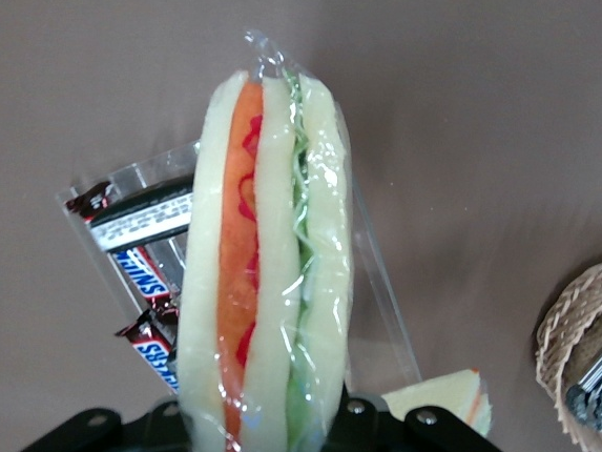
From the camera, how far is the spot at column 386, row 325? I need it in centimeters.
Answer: Estimated at 42.9 cm.
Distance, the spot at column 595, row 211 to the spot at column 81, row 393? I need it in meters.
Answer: roughly 0.577 m
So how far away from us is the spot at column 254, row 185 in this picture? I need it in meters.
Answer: It's roughly 0.136 m from the lens.
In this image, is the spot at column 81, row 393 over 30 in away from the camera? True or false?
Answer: false
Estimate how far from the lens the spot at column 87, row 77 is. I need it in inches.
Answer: The camera is 13.9 in from the spot at column 87, row 77.
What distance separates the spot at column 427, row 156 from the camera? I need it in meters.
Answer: It's about 0.376 m away.
